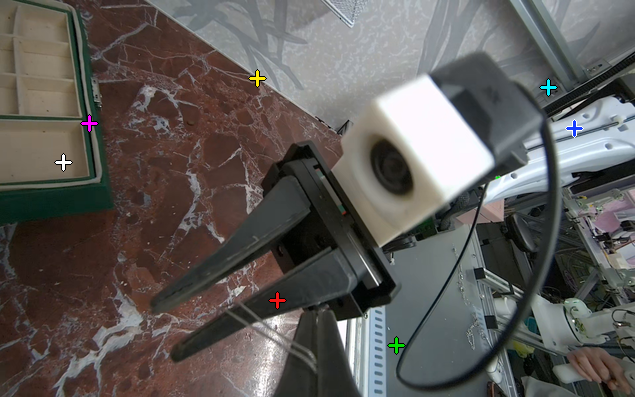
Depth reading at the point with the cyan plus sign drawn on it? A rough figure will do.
488 mm

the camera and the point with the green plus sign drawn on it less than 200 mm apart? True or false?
false

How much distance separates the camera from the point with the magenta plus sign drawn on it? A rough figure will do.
236 mm

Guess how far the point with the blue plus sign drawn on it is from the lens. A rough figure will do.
263 mm

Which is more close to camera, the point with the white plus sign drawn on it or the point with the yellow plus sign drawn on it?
the point with the white plus sign drawn on it

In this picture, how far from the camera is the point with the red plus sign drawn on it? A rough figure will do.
98 mm

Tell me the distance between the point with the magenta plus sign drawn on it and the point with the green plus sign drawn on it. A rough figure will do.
541 mm

